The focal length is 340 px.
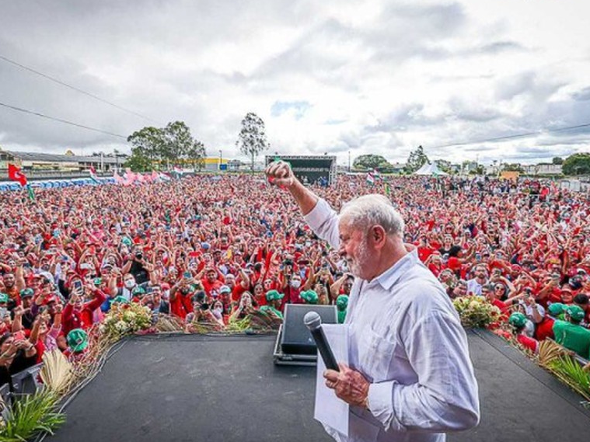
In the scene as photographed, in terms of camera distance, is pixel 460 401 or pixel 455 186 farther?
pixel 455 186

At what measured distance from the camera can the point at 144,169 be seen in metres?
46.2

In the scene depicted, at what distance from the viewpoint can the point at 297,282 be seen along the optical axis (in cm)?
590

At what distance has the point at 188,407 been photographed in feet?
7.25

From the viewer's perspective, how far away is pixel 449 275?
6.29 metres

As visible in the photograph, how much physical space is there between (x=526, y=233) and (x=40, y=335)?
1319 cm

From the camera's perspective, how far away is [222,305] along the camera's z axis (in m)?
5.49

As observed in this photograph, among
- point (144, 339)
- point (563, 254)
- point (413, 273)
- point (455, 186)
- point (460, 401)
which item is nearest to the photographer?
point (460, 401)

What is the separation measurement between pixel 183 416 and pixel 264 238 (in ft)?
27.1

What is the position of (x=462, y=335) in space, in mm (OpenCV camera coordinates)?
(503, 346, 1056)

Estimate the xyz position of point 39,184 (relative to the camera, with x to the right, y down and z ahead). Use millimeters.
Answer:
(-19227, -2747, 25114)

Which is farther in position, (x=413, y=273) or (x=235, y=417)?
(x=235, y=417)

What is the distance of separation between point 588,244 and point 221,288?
29.1ft

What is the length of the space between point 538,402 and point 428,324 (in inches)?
79.9

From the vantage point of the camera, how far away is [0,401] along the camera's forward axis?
9.44ft

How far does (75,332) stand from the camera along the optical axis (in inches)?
178

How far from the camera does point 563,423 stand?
216 centimetres

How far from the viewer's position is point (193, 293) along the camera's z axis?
543cm

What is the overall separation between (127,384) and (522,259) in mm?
8631

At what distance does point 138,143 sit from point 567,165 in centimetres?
8095

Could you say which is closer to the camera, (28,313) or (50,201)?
(28,313)

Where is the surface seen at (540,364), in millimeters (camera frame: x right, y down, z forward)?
(1963, 1151, 2834)

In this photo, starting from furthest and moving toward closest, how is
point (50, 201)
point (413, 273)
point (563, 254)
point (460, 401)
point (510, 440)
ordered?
1. point (50, 201)
2. point (563, 254)
3. point (510, 440)
4. point (413, 273)
5. point (460, 401)
